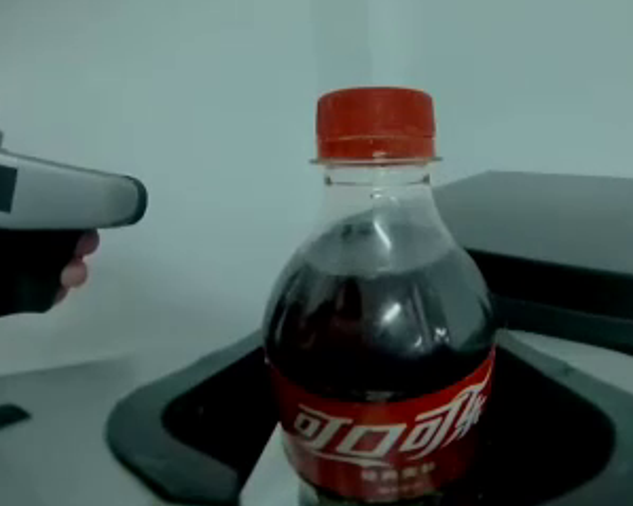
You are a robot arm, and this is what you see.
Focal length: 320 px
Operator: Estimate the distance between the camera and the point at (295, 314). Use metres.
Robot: 0.073 meters.
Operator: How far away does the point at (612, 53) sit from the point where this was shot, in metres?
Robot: It's about 0.238 meters away.
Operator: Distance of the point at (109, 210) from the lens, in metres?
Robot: 0.140 meters from the camera.
